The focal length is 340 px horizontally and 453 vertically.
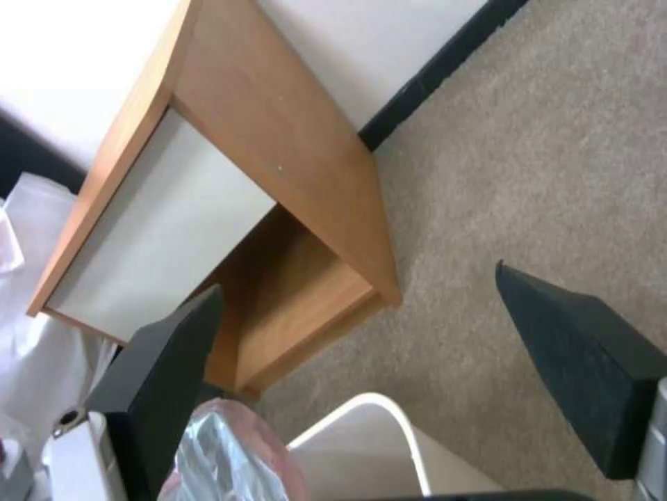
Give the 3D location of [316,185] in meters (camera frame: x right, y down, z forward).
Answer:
(-0.030, -0.080, 0.534)

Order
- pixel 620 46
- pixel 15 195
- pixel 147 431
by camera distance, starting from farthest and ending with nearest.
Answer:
pixel 15 195 → pixel 620 46 → pixel 147 431

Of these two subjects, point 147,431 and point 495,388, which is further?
point 495,388

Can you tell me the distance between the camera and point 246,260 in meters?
0.906

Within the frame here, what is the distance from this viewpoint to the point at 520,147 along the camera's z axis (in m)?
0.590

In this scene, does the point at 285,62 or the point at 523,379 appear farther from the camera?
the point at 285,62

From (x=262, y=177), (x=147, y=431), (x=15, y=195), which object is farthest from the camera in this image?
(x=15, y=195)

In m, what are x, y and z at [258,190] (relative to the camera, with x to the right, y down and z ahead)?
(-0.099, -0.060, 0.433)

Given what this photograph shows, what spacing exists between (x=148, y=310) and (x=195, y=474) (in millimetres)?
308

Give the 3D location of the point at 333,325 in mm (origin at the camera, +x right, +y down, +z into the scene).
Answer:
(-5, 112, 697)

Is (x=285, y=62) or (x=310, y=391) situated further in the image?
(x=310, y=391)

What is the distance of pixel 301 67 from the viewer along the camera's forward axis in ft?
2.237

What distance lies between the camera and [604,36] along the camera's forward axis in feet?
1.810

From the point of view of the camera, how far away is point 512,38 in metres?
0.669

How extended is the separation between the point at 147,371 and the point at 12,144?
2.861 ft

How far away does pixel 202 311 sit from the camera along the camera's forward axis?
0.363ft

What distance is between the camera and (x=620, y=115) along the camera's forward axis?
0.500m

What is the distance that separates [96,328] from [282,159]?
383 millimetres

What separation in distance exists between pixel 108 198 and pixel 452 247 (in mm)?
530

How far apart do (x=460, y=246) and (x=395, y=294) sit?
0.133m

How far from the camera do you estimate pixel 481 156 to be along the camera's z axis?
635 mm

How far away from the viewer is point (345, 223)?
0.570m
